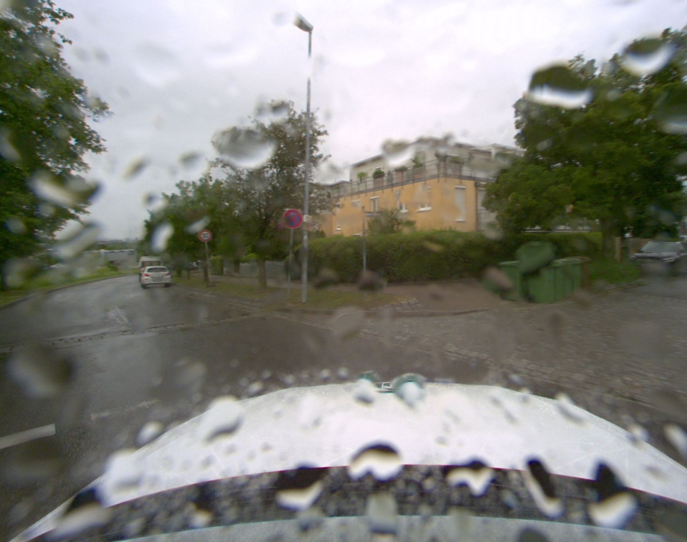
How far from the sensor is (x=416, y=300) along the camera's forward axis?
886 centimetres

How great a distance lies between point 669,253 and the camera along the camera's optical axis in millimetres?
14487

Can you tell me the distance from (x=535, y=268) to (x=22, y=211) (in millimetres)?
24794

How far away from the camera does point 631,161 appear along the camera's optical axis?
32.1 feet

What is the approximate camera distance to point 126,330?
27.8 feet

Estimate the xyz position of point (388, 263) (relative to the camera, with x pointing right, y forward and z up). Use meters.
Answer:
(2.10, 15.99, 0.36)

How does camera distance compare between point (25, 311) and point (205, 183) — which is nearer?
point (25, 311)

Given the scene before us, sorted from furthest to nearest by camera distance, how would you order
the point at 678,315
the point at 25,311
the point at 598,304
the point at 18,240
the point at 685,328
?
the point at 18,240, the point at 25,311, the point at 598,304, the point at 678,315, the point at 685,328

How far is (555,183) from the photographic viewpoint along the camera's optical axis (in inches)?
452

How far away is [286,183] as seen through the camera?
13.0 metres

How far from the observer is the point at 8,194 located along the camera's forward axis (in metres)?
11.6

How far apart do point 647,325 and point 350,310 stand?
6103mm

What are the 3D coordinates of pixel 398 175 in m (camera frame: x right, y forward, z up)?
(3.92, 24.20, 6.49)

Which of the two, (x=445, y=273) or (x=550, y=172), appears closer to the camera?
(x=550, y=172)

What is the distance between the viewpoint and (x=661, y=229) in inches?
920

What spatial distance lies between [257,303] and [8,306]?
11.2 meters

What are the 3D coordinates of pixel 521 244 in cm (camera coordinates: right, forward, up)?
(760, 1447, 111)

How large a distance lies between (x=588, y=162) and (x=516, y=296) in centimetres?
535

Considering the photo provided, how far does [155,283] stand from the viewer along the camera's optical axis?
2606 cm

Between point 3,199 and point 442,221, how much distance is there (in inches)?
709

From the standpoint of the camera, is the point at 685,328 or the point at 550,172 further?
the point at 550,172

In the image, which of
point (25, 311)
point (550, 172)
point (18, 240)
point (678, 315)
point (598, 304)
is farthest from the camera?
point (18, 240)

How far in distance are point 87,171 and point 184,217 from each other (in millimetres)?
6008
